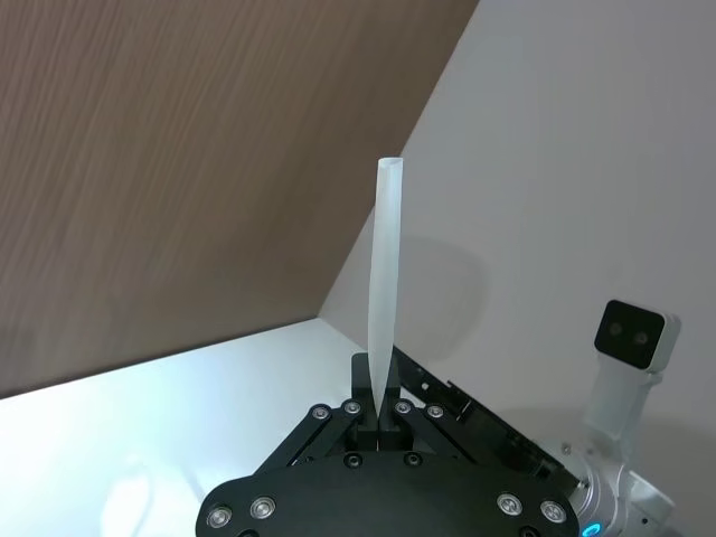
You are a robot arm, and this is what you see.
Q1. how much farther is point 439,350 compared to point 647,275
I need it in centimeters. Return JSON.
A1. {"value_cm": 17}

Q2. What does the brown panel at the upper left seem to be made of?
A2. Wood or wood-look laminate

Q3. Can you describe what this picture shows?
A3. A black gripper holds a thin, pale strip or tube upright in front of a plain wall, a wood-grain panel and a bright white surface, with a white device off to the right.

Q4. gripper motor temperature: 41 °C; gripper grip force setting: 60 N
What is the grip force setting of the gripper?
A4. 60 N

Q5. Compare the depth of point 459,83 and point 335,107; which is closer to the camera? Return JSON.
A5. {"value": "point 335,107"}

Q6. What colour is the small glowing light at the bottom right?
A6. Blue

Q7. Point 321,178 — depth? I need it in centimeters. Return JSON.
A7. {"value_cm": 62}

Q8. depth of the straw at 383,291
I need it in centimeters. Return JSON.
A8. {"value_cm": 17}

